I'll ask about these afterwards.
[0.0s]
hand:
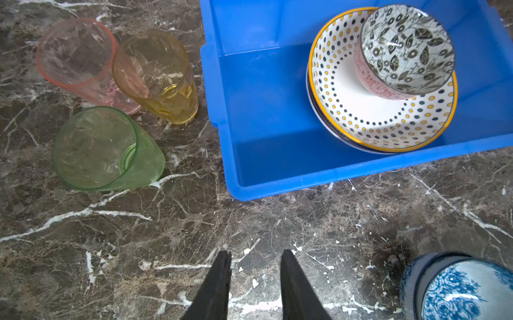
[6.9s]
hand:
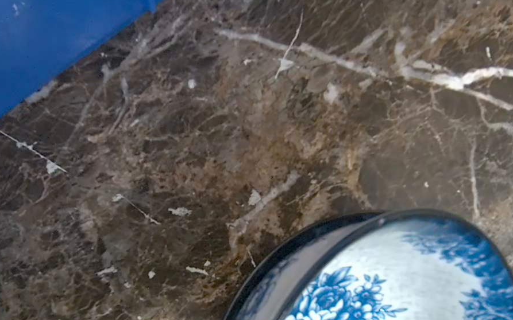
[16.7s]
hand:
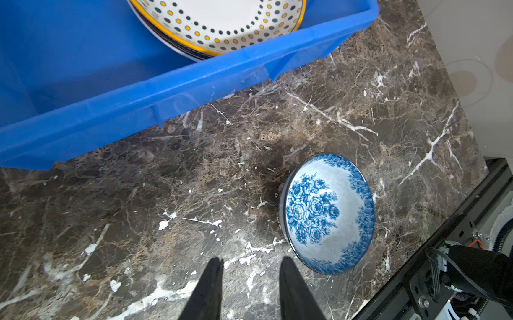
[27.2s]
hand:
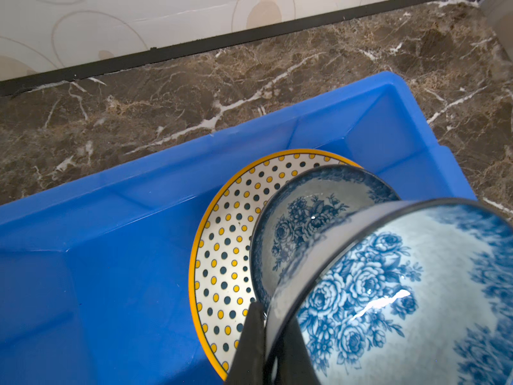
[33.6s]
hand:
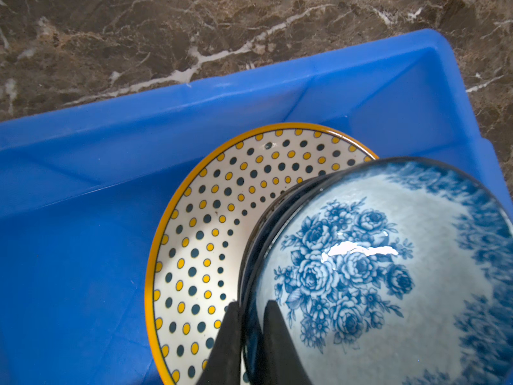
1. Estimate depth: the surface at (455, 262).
105 millimeters
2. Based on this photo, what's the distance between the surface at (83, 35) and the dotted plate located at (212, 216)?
190 millimeters
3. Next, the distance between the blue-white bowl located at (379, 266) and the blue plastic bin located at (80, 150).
170 millimeters
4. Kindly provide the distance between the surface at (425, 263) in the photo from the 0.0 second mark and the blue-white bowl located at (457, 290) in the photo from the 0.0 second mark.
72 millimeters
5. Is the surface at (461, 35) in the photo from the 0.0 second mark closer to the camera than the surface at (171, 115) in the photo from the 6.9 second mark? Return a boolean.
False
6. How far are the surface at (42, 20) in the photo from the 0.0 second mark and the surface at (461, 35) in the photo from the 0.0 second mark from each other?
666 millimeters
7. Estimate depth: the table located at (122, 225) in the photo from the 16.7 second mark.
193 millimeters
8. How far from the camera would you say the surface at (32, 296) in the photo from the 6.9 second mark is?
157 millimeters
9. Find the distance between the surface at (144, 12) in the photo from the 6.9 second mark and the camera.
188 millimeters
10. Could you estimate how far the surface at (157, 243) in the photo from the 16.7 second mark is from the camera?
201 millimeters
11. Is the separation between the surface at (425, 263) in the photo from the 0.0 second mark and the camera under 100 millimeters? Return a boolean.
False
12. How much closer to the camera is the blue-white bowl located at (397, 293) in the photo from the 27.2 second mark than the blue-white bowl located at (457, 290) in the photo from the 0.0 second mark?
103 millimeters
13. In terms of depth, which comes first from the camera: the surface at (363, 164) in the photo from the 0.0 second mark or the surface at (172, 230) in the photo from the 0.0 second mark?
The surface at (363, 164) in the photo from the 0.0 second mark
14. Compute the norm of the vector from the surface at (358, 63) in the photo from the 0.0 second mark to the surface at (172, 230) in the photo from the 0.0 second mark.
327 millimeters
